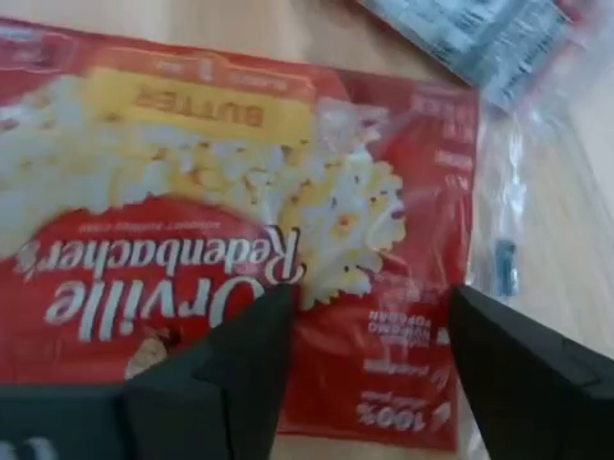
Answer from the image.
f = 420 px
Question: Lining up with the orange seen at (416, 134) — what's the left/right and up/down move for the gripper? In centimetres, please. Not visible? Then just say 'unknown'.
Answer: unknown

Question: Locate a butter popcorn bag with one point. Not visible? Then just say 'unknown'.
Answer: (195, 243)

